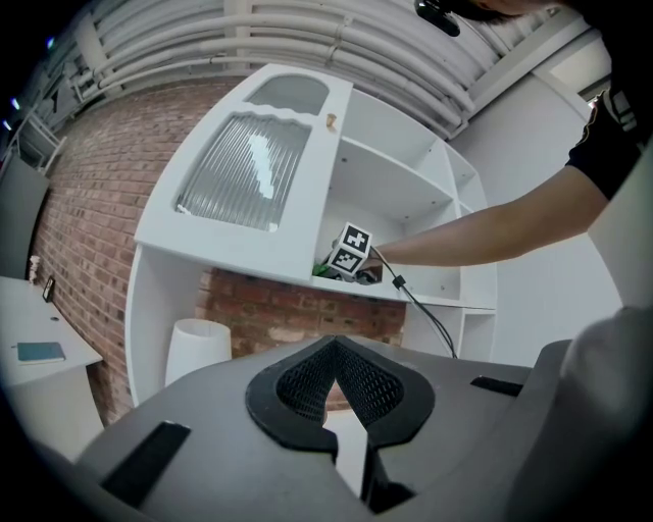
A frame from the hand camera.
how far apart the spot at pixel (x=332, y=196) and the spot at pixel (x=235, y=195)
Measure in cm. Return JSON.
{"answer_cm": 36.7}
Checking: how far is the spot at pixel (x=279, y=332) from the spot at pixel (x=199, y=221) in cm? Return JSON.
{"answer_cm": 43.0}
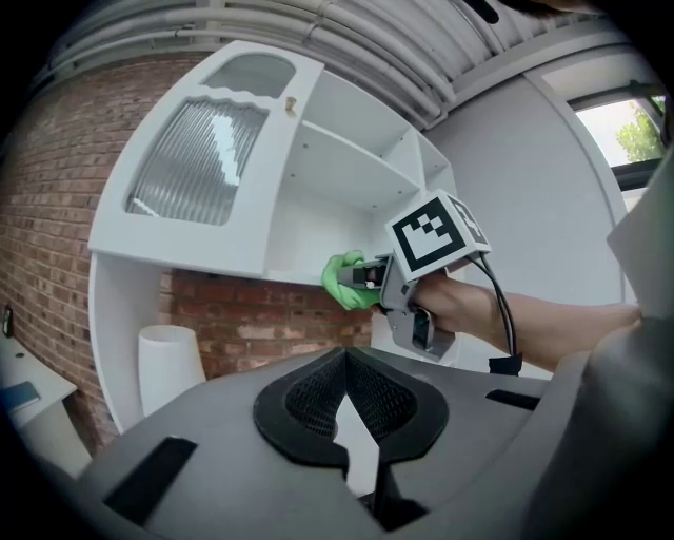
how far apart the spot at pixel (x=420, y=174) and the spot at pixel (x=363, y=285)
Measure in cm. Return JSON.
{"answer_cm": 50.1}
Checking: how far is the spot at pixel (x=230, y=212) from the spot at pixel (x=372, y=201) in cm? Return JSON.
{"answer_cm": 49.1}
